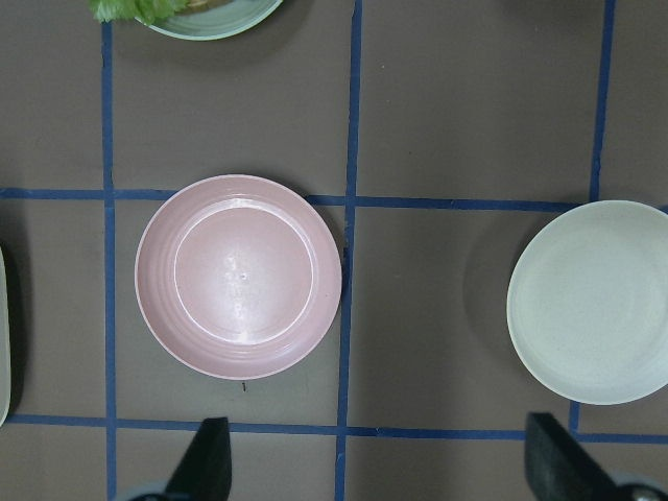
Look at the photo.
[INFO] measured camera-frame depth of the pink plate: 0.494 metres
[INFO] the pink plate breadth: 0.205 metres
